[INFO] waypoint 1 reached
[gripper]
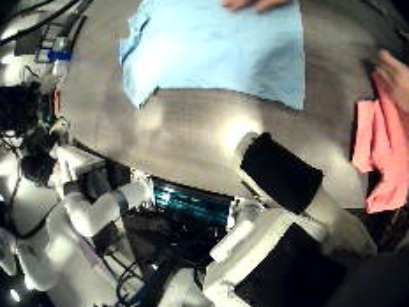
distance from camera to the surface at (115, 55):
37.4 cm
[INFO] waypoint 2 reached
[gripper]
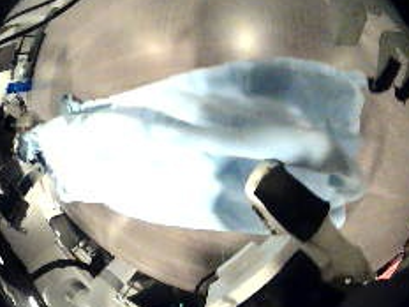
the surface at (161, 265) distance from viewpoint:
20.8 cm
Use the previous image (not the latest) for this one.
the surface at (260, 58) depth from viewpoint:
23.0 cm
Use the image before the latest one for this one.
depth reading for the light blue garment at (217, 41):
24.9 cm
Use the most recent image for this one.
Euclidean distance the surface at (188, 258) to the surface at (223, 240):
8.3 cm
